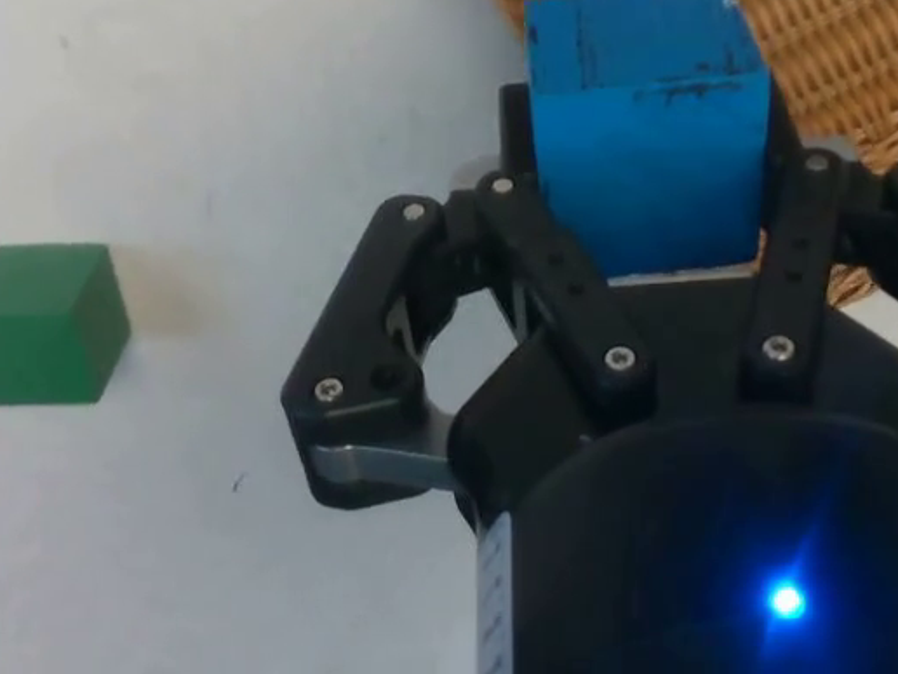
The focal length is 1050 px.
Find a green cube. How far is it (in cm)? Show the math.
Position in the image: (40, 317)
Edges: (39, 246), (43, 403)
Span in pixels = √((43 − 39)² + (403 − 246)²) = 157 px
Physical span ≈ 6.7 cm
Depth = focal length × physical span / span in pixels = 1050 × 6.7 / 157 = 44.8 cm
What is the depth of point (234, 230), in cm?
46.4
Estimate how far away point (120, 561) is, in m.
0.59
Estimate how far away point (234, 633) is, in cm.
63.1
